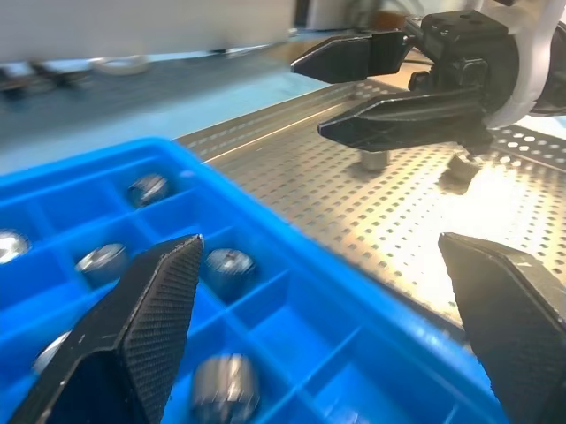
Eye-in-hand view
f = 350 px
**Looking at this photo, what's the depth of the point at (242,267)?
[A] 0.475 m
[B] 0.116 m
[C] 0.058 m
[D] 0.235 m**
D

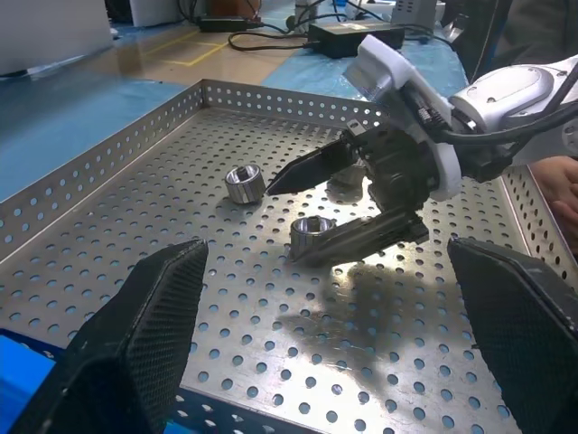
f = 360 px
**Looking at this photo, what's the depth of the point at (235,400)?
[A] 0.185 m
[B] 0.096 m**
A

